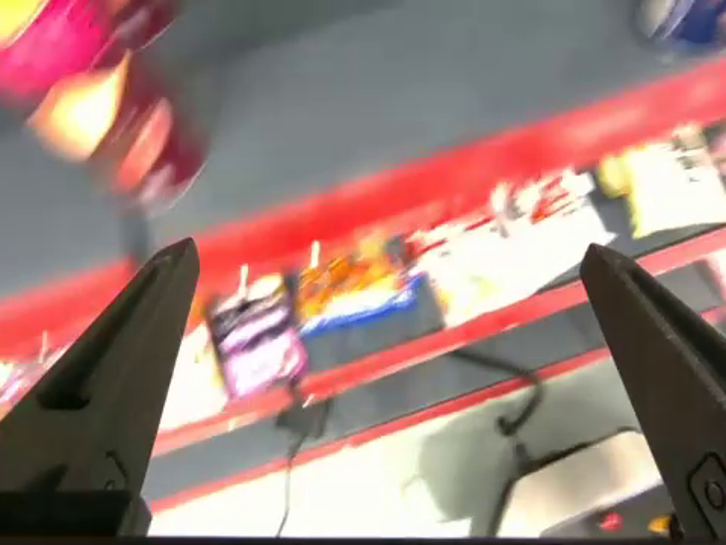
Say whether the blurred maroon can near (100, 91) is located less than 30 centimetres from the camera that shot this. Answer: yes
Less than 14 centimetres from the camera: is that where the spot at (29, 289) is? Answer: no
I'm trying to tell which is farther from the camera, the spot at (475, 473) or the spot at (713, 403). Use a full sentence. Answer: Between the spot at (713, 403) and the spot at (475, 473), the one that lies farther from the camera is the spot at (475, 473).
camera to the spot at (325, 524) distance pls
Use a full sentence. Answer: The spot at (325, 524) appears at a camera distance of 108.4 centimetres.
